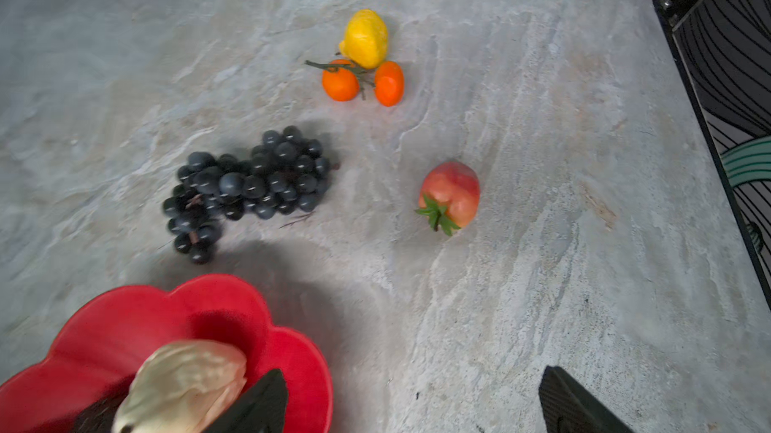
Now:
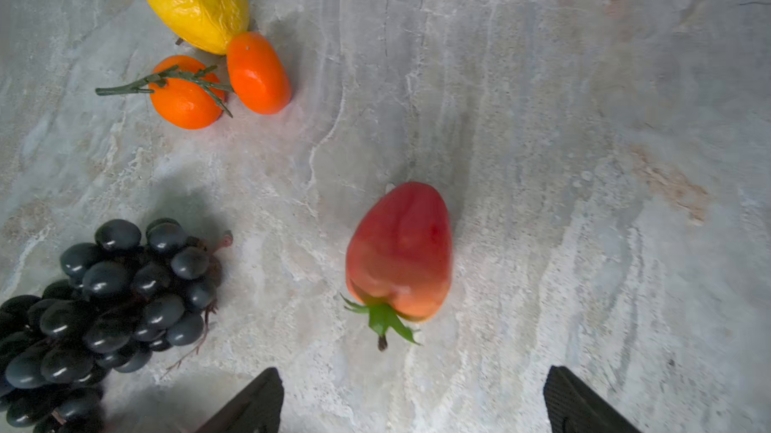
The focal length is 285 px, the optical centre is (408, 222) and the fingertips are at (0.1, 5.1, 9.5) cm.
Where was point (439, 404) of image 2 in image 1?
[448, 294]
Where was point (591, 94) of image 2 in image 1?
[563, 150]
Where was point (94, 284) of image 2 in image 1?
[283, 151]
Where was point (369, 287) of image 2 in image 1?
[438, 196]
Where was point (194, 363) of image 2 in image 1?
[292, 233]
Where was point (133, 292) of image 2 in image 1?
[293, 167]
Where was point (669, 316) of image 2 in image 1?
[588, 274]
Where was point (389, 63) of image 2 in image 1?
[457, 103]
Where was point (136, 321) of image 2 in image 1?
[291, 182]
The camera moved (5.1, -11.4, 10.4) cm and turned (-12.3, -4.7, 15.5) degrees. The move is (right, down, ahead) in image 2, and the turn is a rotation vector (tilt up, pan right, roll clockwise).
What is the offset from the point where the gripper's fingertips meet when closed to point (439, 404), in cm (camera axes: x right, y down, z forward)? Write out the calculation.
Match in image 1: (448, 294)
Lens distortion: small
With the camera's turn undone = (448, 294) rotated by (12.3, 4.7, -15.5) degrees = (480, 217)
Disparity in y = 217 - 404 = -187 px
Pixels from centre = 217 - 222 = -5 px
Depth = (focal length · move down - pixels from centre · move ahead) / disparity = (285 · (-11.4) - (-5) · 10.4) / (-187) = (-3249 - (-52)) / (-187) = -3197 / (-187) = 17.1 cm
Right of the camera ≈ 1.8 cm
Down from the camera ≈ 10.2 cm
Offset = (right, down, depth) - fingertips = (1.8, 10.2, 17.1) - (0.1, 5.1, 9.5) = (1.7, 5.1, 7.6) cm
Between the fingers? no
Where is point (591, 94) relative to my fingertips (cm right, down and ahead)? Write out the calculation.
Match in image 1: (563, 150)
Lens distortion: small
With the camera's turn undone = (563, 150) rotated by (12.3, 4.7, -15.5) degrees = (574, 25)
Disparity in y = 25 - 94 = -69 px
Pixels from centre = 25 - 222 = -197 px
Depth = (focal length · move down - pixels from centre · move ahead) / disparity = (285 · (-11.4) - (-197) · 10.4) / (-69) = (-3249 - (-2048.8)) / (-69) = -1200.2 / (-69) = 17.4 cm
Right of the camera ≈ 11.1 cm
Down from the camera ≈ -7.3 cm
Offset = (right, down, depth) - fingertips = (11.1, -7.3, 17.4) - (0.1, 5.1, 9.5) = (11.0, -12.4, 7.9) cm
Between the fingers? no
